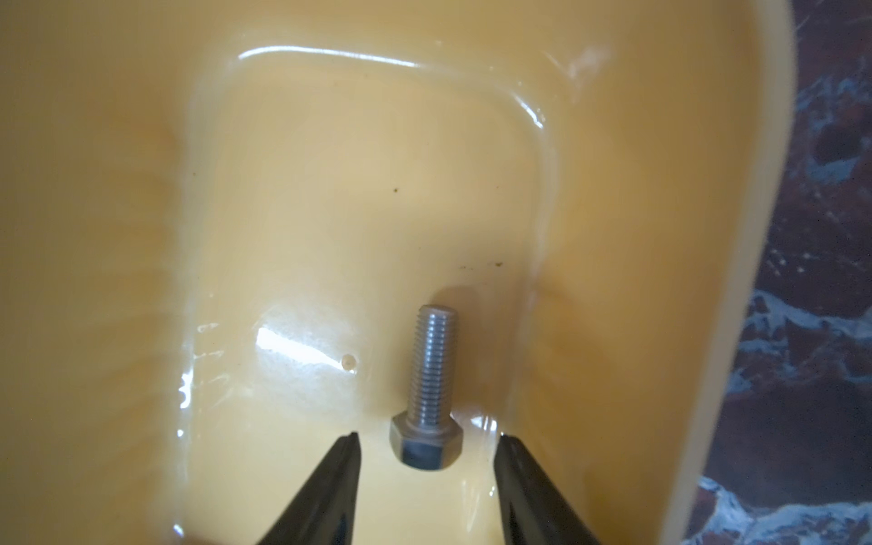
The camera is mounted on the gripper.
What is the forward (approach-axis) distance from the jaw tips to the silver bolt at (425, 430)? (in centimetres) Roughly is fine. 1 cm
